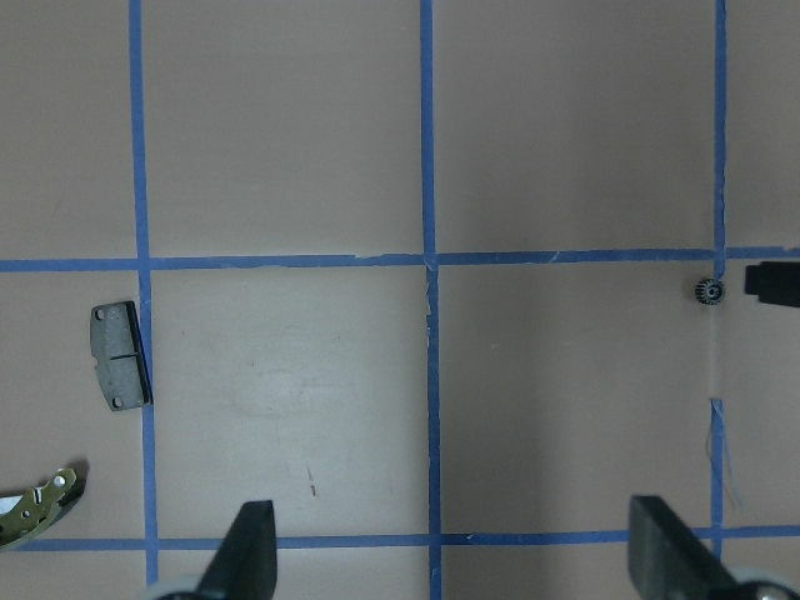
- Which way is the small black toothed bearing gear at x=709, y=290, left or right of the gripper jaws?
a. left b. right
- b
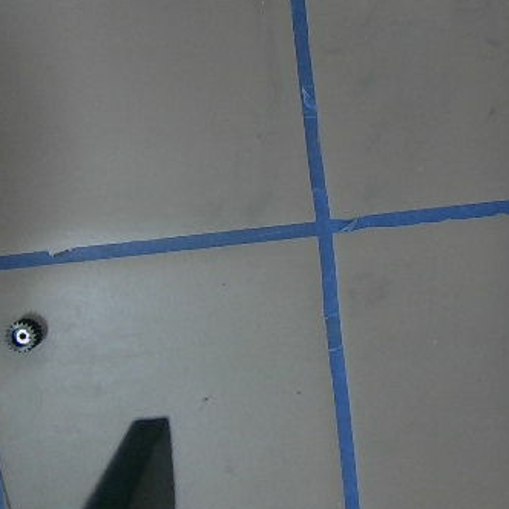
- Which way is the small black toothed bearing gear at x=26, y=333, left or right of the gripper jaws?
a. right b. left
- b
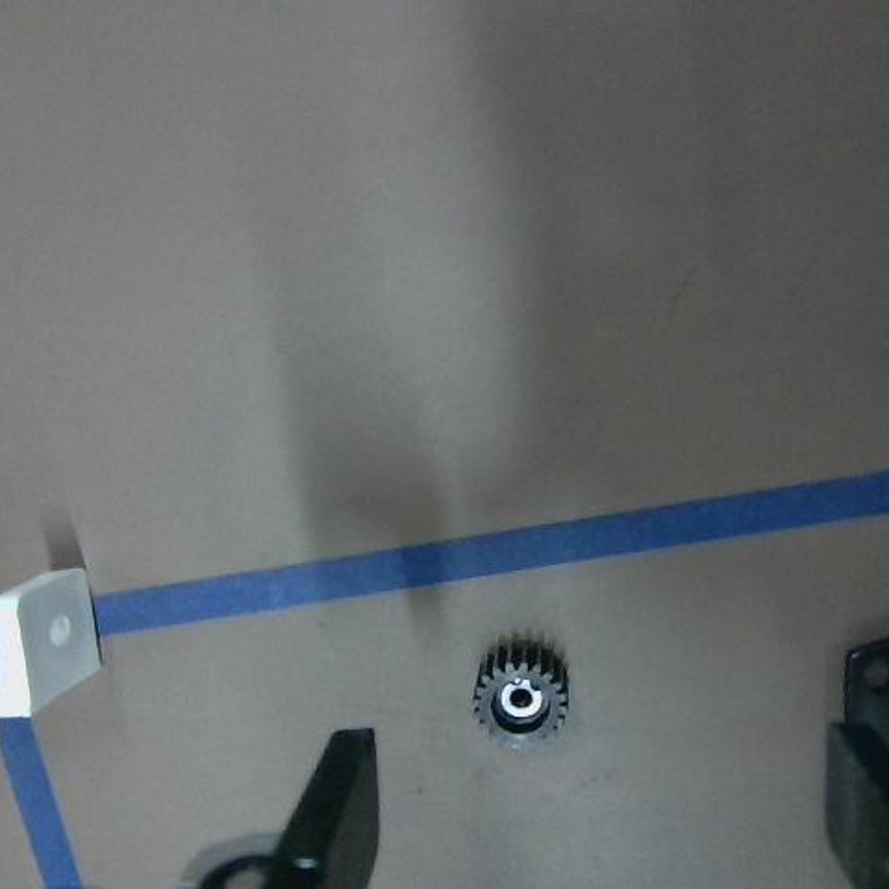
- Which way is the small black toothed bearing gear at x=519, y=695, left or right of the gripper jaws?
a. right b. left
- b
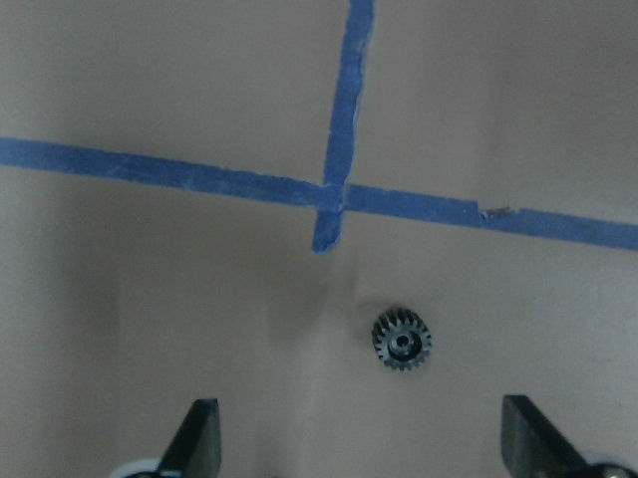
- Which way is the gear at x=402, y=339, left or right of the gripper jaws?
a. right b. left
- a
